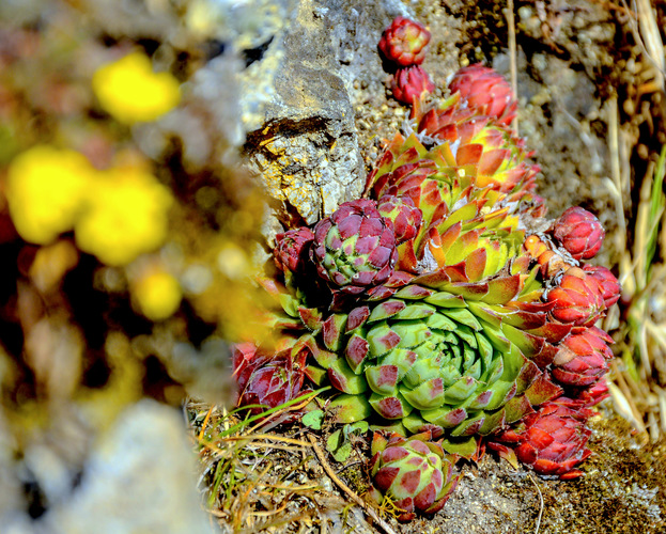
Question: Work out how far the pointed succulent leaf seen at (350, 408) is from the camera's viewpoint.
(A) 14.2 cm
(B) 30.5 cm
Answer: A

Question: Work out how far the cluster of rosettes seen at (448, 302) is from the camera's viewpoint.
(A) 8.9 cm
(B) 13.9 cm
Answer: B

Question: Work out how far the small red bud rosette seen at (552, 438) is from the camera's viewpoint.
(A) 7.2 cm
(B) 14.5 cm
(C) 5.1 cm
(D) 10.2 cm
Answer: B

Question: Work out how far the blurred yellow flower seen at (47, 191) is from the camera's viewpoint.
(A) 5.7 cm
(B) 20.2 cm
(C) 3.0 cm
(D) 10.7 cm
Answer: D

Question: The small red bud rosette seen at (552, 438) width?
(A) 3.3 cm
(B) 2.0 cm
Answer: B

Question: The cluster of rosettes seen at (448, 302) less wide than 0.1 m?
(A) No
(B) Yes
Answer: B

